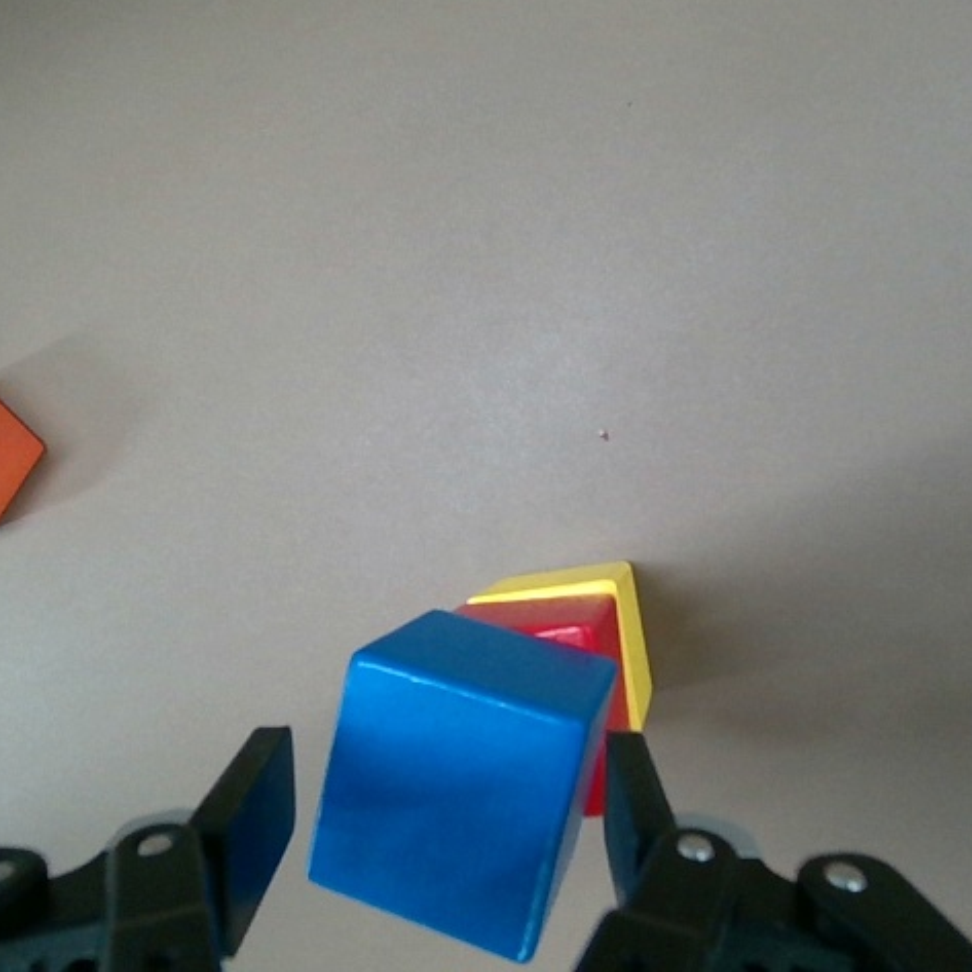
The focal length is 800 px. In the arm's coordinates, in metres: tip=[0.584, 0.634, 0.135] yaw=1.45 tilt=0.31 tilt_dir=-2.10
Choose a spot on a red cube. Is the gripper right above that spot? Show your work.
Red cube: pixel (557, 636)
Where the gripper would land: (454, 771)
Gap right in the picture ≈ 0.013 m
Gap up in the picture ≈ 0.022 m
Picture right, in the arm's axes = (cos(yaw), sin(yaw)) = (cos(1.45), sin(1.45)) = (0.121, 0.993)
Picture up, in the arm's axes = (-sin(yaw), cos(yaw)) = (-0.993, 0.121)
Move = gap right · picture right + gap up · picture up = 0.013 · (0.121, 0.993) + 0.022 · (-0.993, 0.121) = (-0.020, 0.016) m
Goal = tip + move = (0.584, 0.634) + (-0.020, 0.016) = (0.564, 0.650) m
Distance to move = √((-0.020)² + 0.016²) = 0.026 m
Lined up (within 0.02 m)? 0.026 ≥ 0.02, so no
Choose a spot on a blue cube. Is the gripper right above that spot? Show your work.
Blue cube: pixel (461, 804)
Where the gripper would land: (454, 771)
Gap right in the picture ≈ 0.006 m
Gap up in the picture ≈ 0.000 m
Picture right, in the arm's axes = (cos(yaw), sin(yaw)) = (cos(1.45), sin(1.45)) = (0.121, 0.993)
Picture up, in the arm's axes = (-sin(yaw), cos(yaw)) = (-0.993, 0.121)
Move = gap right · picture right + gap up · picture up = 0.006 · (0.121, 0.993) + 0.000 · (-0.993, 0.121) = (0.001, 0.006) m
Goal = tip + move = (0.584, 0.634) + (0.001, 0.006) = (0.585, 0.640) m
Distance to move = √(0.001² + 0.006²) = 0.006 m
Lined up (within 0.02 m)? 0.006 < 0.02, so yes
